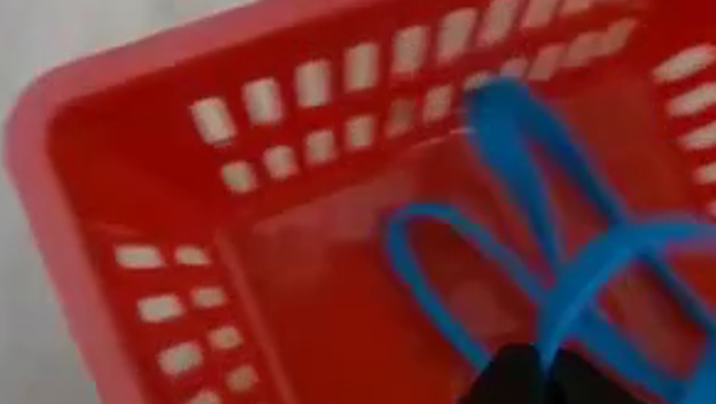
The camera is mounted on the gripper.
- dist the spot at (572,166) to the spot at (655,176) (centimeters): 2
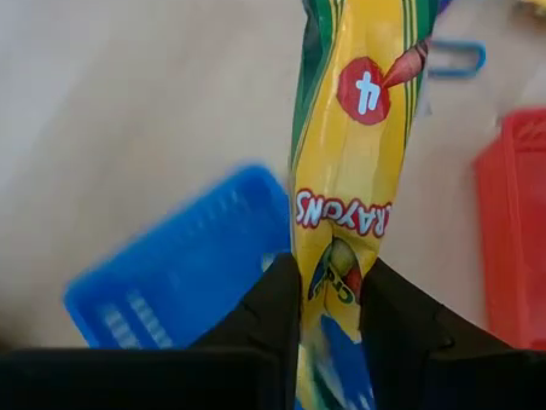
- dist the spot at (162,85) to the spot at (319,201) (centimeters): 17
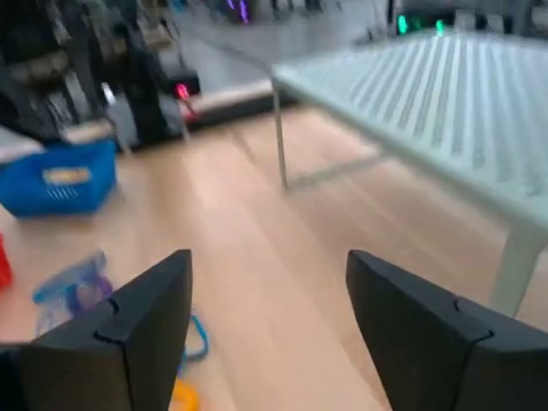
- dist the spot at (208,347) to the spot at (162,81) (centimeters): 46
